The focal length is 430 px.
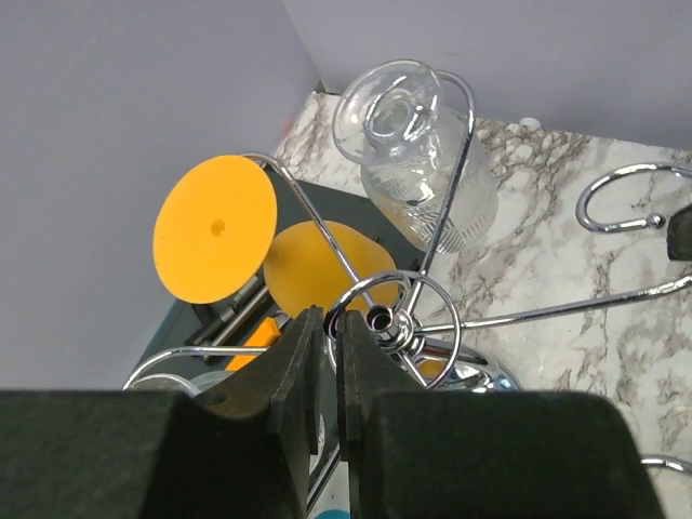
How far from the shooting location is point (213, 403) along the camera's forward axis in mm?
69

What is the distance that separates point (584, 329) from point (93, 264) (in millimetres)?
564

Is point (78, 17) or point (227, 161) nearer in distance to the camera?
point (227, 161)

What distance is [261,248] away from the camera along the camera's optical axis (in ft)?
0.63

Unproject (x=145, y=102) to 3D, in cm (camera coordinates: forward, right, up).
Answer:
(49.7, -24.2, 19.3)

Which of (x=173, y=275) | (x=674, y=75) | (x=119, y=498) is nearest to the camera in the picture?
(x=119, y=498)

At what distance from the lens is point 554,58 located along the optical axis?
49.9 cm

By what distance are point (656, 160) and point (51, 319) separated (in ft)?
2.40

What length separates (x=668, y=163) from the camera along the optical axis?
1.586 ft

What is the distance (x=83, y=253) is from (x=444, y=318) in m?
0.43

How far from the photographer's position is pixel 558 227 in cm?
49.9

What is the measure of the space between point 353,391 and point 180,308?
548 millimetres

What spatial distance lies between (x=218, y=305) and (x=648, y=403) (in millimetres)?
487

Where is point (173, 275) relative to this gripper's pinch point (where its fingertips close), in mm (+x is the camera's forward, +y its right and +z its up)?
(61, -81, 14)

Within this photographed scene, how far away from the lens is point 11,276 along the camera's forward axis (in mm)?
436

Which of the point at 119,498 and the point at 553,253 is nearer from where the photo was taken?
the point at 119,498

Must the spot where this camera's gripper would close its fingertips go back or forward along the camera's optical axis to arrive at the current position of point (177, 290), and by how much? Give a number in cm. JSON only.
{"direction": "forward", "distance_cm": 5.6}

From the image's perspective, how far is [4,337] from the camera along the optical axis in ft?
1.47

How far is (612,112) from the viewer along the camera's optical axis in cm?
52.0

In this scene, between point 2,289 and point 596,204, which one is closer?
point 2,289

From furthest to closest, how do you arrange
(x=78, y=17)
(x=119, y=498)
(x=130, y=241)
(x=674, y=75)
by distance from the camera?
(x=130, y=241) > (x=674, y=75) > (x=78, y=17) > (x=119, y=498)

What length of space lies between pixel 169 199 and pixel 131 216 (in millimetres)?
350

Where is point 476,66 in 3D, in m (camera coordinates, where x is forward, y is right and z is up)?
(0.564, 0.170, 0.266)

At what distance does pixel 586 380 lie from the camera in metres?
0.43

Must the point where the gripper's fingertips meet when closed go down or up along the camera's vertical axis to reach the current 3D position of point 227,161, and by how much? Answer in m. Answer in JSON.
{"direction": "up", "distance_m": 0.071}

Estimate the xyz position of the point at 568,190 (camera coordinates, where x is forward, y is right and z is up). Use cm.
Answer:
(51.4, 26.7, 9.0)

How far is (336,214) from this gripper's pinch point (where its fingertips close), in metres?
0.41
